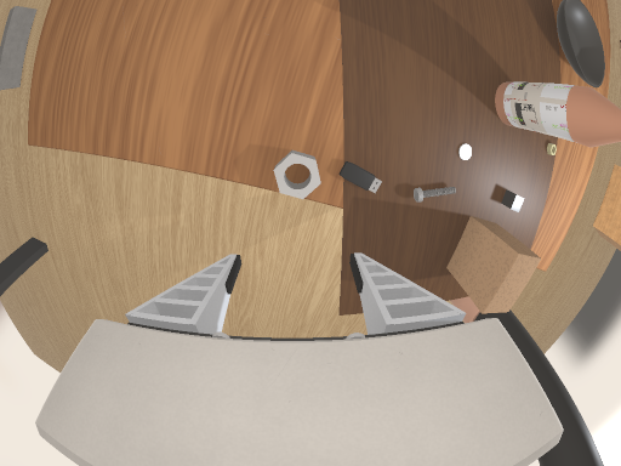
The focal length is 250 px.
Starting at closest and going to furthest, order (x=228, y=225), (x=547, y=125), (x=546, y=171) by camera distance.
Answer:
(x=547, y=125), (x=546, y=171), (x=228, y=225)

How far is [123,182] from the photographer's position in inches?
38.09

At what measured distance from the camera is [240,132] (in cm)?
21.2

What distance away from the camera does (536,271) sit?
4.671 ft

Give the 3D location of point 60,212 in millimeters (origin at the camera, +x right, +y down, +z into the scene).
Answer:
(-1632, -130, 993)

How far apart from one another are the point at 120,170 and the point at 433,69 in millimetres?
1316

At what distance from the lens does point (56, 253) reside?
3.683 ft

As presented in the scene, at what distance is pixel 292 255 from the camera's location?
1204 mm

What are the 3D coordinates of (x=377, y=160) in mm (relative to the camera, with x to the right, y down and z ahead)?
(67, -72, 231)

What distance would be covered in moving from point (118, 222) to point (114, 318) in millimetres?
941

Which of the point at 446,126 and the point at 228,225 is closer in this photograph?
the point at 446,126

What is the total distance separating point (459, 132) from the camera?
217mm

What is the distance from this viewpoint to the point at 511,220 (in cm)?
27.0

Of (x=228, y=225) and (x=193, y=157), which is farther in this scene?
(x=228, y=225)

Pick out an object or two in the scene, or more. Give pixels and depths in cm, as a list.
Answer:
- cube (512, 200): 23.7 cm
- box (491, 266): 21.6 cm
- bolt (432, 192): 23.7 cm
- coin (465, 152): 22.5 cm
- bottle (548, 117): 13.0 cm
- plug (359, 176): 23.0 cm

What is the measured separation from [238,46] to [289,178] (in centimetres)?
14.1

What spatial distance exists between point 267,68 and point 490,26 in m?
0.26

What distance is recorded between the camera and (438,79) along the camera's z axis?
191mm
